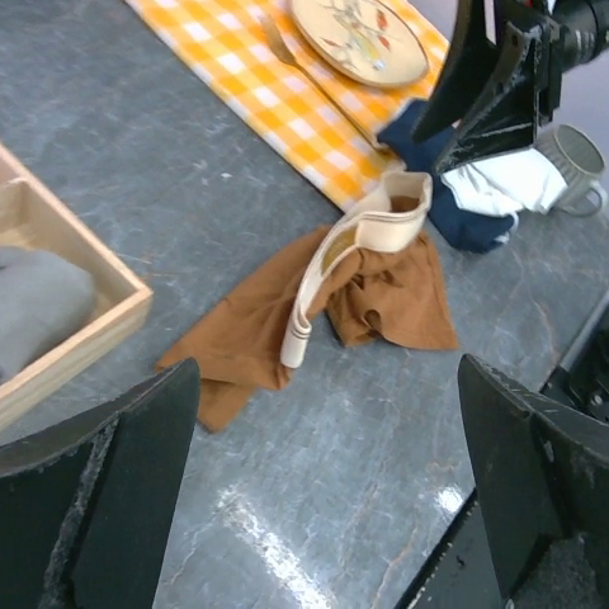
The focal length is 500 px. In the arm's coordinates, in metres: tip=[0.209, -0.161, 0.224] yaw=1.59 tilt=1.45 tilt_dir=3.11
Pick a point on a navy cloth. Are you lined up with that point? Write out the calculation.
Navy cloth: pixel (468, 231)
Spot straight below the gripper: (198, 501)
Error right in the image ~ 0.248 m
Error up in the image ~ 0.298 m
Image right, in the arm's axes = (cos(yaw), sin(yaw)) = (cos(1.59), sin(1.59)) = (-0.019, 1.000)
Image up, in the arm's axes = (-sin(yaw), cos(yaw)) = (-1.000, -0.019)
Move = error right * image right + error up * image up = 0.248 * (-0.019, 1.000) + 0.298 * (-1.000, -0.019) = (-0.303, 0.242) m
Target = tip + move = (0.209, -0.161) + (-0.303, 0.242) = (-0.094, 0.081) m
Distance to move = sqrt((-0.303)**2 + 0.242**2) = 0.388 m
Lined up (within 0.02 m)? 0.388 >= 0.02, so no
